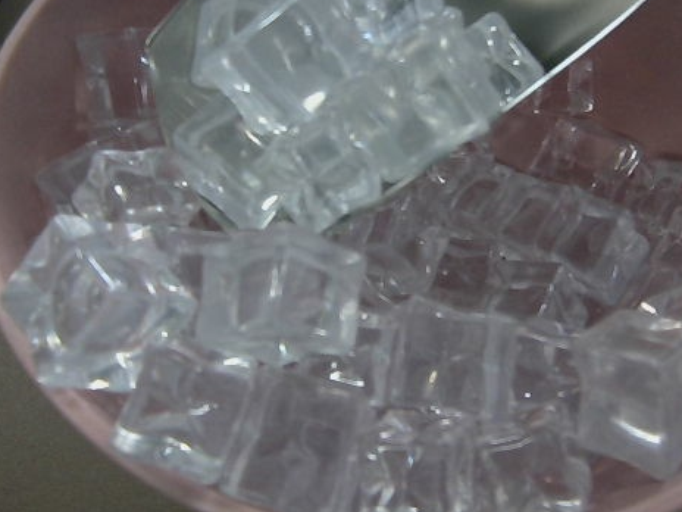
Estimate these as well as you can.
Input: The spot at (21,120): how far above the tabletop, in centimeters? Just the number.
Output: 8.8
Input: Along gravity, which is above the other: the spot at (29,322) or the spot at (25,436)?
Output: spot at (29,322)
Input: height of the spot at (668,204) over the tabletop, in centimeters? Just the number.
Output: 5.4
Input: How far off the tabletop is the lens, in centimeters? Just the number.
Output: 21.7
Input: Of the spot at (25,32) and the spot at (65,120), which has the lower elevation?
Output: spot at (65,120)
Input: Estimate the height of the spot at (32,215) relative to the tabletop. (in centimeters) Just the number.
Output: 8.0
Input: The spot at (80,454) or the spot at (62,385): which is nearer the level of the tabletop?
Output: spot at (80,454)
